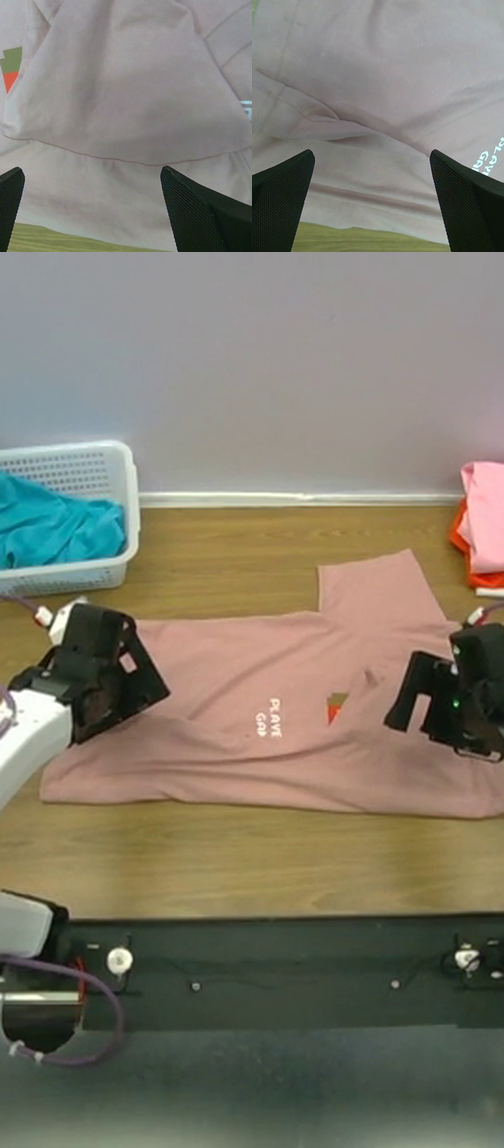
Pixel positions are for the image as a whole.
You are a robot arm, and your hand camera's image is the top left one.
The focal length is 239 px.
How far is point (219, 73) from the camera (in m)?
0.168
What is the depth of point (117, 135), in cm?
20.7
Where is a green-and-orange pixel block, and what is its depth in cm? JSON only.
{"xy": [12, 65], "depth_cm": 22.3}
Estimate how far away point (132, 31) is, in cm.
18.0
